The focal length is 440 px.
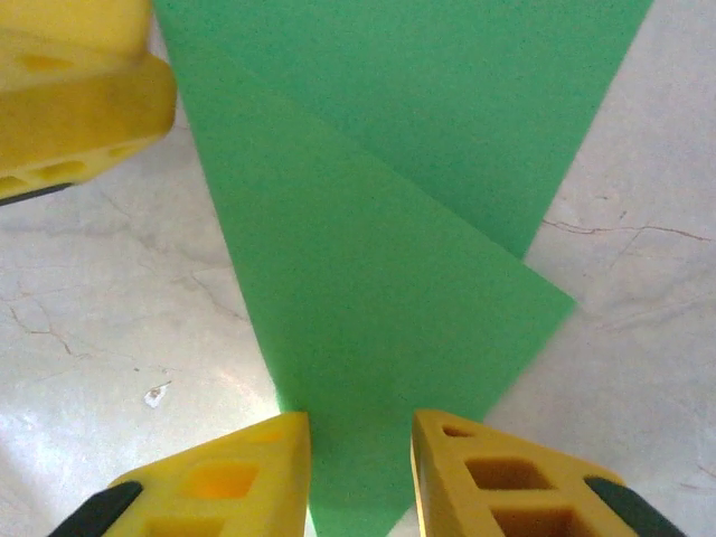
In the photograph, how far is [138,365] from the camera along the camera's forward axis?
0.14m

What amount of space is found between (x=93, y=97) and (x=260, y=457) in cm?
7.9

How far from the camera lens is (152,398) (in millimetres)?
135

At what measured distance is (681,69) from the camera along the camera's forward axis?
0.10 meters

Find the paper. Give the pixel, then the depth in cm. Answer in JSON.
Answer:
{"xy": [392, 280], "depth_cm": 11.1}

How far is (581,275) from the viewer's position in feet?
0.33

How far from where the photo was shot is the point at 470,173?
0.10 metres

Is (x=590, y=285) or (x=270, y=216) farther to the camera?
(x=270, y=216)

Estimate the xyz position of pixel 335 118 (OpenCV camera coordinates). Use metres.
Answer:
(-0.005, -0.040, 0.116)

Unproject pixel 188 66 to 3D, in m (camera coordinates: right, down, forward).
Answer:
(-0.050, -0.062, 0.132)

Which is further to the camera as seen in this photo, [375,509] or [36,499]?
[36,499]

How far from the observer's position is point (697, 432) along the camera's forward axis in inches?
3.58

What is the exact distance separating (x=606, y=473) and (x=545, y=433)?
0.04 meters

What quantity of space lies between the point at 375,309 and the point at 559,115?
6.3cm

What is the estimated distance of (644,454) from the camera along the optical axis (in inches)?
3.69

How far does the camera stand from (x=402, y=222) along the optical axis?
0.11 m

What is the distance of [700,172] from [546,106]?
3.5cm

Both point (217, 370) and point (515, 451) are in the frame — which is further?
point (217, 370)
